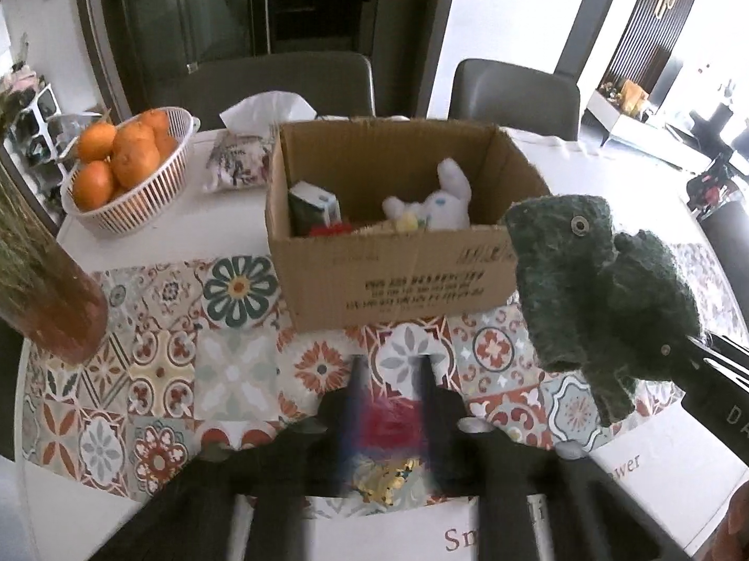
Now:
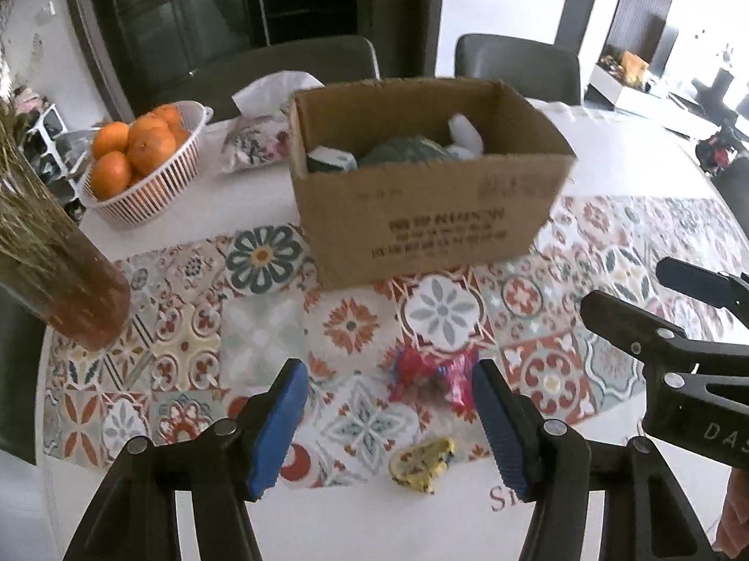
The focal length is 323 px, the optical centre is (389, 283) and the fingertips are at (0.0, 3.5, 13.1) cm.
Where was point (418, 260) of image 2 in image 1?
[392, 312]
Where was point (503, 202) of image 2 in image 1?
[482, 266]
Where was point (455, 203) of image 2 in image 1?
[433, 267]
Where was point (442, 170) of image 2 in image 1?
[421, 240]
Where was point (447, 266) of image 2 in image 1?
[422, 315]
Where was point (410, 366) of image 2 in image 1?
[377, 415]
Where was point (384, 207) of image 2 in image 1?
[360, 270]
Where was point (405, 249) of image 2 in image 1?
[380, 303]
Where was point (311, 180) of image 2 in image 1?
[286, 243]
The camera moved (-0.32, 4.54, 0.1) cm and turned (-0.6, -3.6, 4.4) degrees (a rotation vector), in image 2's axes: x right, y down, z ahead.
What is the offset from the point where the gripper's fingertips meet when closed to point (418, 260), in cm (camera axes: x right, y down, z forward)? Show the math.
In image 1: (392, 312)
Lens distortion: small
Corrected for the turn = (392, 312) rotated by (0.6, 3.6, -4.4) degrees = (414, 308)
Parallax in y = 308 - 260 = 48 px
Pixels from centre = 308 - 283 = 25 px
Depth = (focal length * move down - pixels from centre * move ahead) / parallax = (323 * 4.54 - 25 * 0.1) / 48 = (1466.42 - 2.5) / 48 = 1463.92 / 48 = 30.5 cm
Right of the camera = (x - centre x) * depth / focal length = (418 - 389) * 30.5 / 323 = 2.7 cm
Down from the camera = (y - centre y) * depth / focal length = (260 - 283) * 30.5 / 323 = -2.2 cm
Offset = (right, down, depth) - fingertips = (2.7, -2.2, 30.5) - (0.0, 3.5, 13.1) = (2.7, -5.7, 17.4) cm
Is that point where the fingertips would close? no
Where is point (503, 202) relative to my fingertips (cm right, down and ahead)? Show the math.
In image 1: (482, 266)
Lens distortion: too large to triangulate
Depth by eye ≈ 25.8 cm
Right of the camera ≈ 9.7 cm
Down from the camera ≈ -6.9 cm
Offset = (right, down, depth) - fingertips = (9.7, -6.9, 25.8) - (0.0, 3.5, 13.1) = (9.7, -10.4, 12.7) cm
Is that point where the fingertips would close? no
